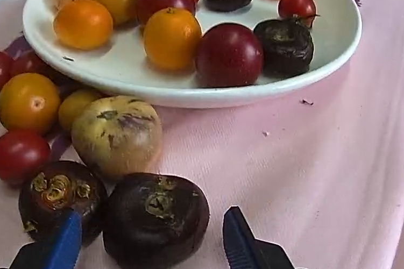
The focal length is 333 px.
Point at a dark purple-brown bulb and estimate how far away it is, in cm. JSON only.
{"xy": [156, 222], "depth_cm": 12.7}
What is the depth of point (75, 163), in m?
0.151
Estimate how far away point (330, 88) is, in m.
0.193
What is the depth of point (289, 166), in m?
0.159
